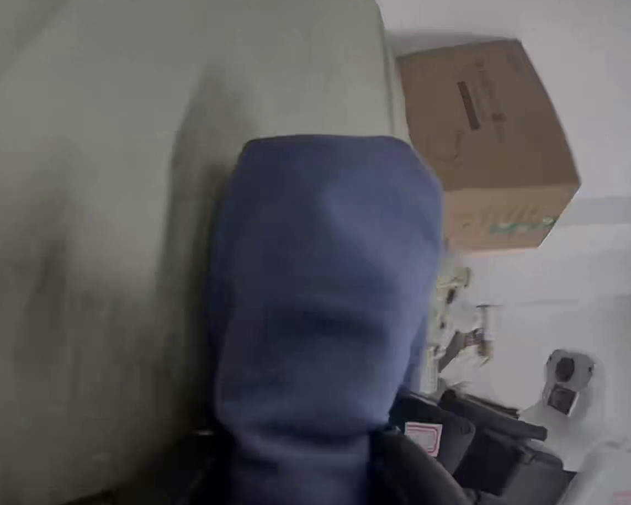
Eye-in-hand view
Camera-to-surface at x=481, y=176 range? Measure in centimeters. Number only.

76.9

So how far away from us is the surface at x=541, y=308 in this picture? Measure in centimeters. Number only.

272.6

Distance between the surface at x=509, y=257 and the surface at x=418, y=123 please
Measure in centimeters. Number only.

252.0

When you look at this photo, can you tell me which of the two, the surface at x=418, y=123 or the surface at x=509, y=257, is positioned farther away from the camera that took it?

surface at x=509, y=257

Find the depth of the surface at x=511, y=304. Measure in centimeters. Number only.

285.1

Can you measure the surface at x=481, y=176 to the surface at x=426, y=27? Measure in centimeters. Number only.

56.8

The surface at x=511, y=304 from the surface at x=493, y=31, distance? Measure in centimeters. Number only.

279.8

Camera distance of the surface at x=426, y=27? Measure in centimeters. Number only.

85.9

